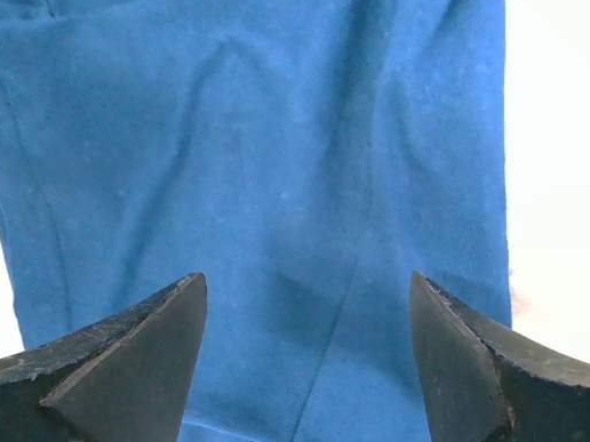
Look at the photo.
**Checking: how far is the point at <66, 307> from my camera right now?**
20 cm

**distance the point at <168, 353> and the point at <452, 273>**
11 cm

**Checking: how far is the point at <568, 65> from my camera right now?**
16 cm

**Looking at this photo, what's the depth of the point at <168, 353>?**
12 cm

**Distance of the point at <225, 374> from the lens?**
19 cm

